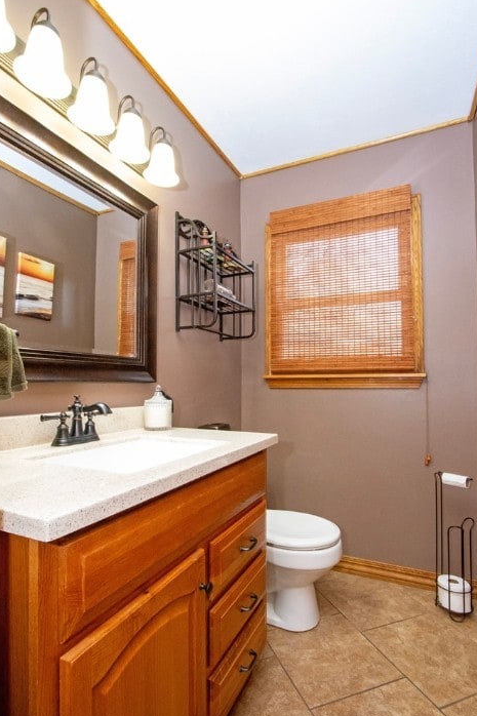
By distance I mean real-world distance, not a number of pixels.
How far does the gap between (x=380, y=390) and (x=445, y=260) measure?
0.80 meters

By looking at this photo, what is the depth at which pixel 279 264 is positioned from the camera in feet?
7.90

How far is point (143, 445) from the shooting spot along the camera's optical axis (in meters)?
1.30

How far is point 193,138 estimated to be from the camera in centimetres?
202

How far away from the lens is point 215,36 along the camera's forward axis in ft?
5.07

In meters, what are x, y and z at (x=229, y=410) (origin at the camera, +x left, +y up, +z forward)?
(0.06, -0.34, 2.29)

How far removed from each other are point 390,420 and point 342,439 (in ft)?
0.99

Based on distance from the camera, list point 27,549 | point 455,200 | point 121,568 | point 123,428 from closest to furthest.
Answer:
point 27,549, point 121,568, point 123,428, point 455,200

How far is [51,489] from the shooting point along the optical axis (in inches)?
26.0

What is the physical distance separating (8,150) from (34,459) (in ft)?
2.99

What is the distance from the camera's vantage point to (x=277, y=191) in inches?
96.7

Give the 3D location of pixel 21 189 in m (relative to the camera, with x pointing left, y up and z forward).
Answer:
(0.67, 0.52, 1.13)

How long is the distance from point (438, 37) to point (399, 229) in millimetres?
820

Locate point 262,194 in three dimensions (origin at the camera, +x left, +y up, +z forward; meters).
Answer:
(-0.16, 1.11, 2.50)

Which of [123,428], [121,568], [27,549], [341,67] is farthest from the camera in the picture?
[341,67]

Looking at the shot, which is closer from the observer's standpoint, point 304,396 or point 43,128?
point 43,128

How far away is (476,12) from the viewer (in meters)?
1.46

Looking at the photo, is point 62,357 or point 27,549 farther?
point 62,357

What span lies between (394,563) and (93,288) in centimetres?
211

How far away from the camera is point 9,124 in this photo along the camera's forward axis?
42.9 inches

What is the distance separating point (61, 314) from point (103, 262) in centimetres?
29

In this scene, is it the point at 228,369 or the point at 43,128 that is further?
the point at 228,369

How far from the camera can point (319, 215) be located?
7.52 feet
